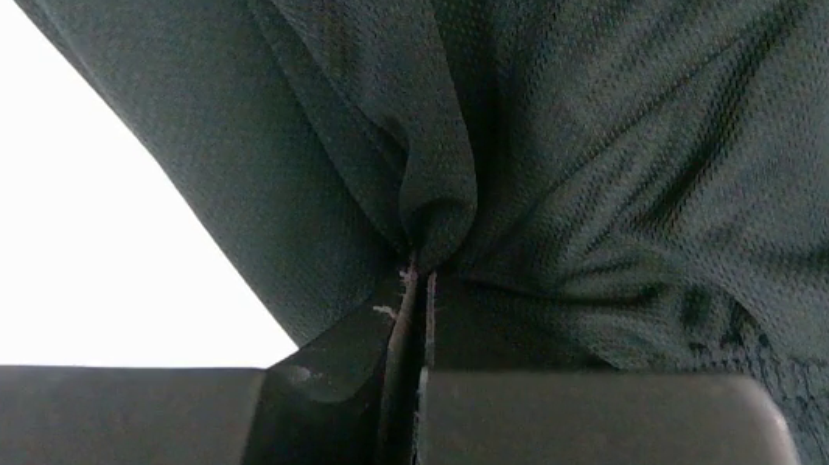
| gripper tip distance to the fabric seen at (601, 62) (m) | 0.06 |
